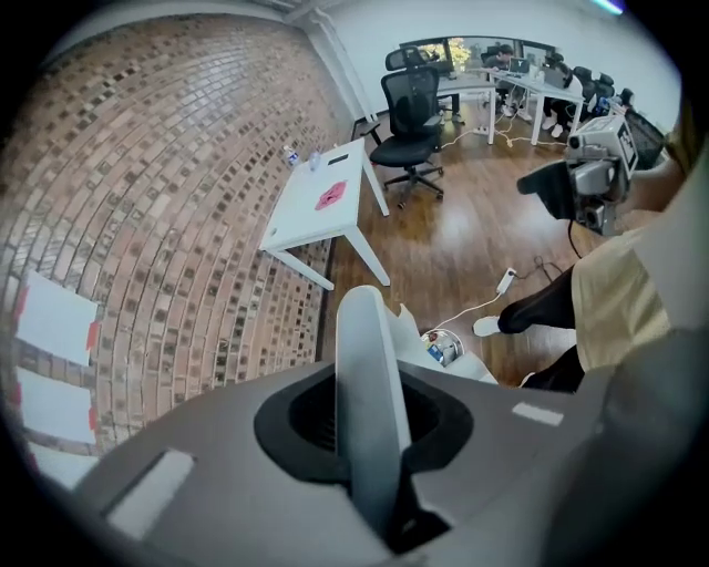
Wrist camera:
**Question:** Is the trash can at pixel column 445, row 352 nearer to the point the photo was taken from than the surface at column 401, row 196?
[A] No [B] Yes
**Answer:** B

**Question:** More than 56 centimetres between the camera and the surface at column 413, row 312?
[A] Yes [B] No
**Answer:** A

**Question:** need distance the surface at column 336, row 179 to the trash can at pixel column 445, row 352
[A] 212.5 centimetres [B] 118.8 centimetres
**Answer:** B

